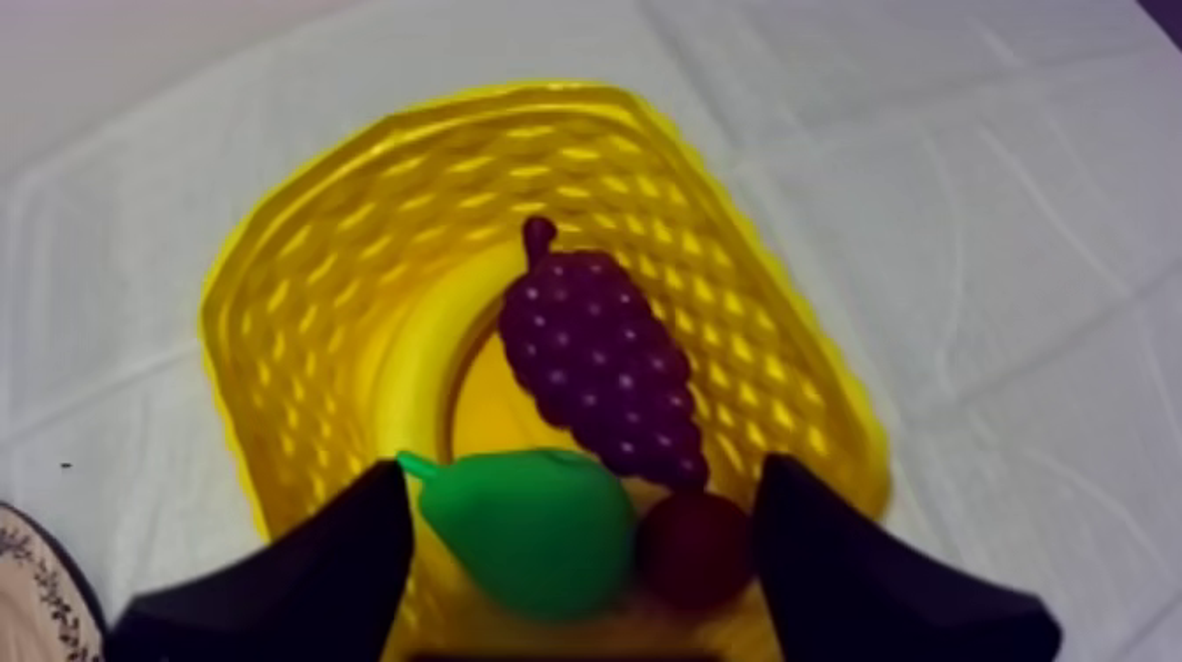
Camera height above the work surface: 29 centimetres
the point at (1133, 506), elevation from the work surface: 0 centimetres
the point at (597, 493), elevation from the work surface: 5 centimetres
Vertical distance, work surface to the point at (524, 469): 5 centimetres
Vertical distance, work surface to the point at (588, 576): 5 centimetres
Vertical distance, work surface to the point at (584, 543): 5 centimetres
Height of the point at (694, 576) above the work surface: 4 centimetres
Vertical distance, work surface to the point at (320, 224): 8 centimetres
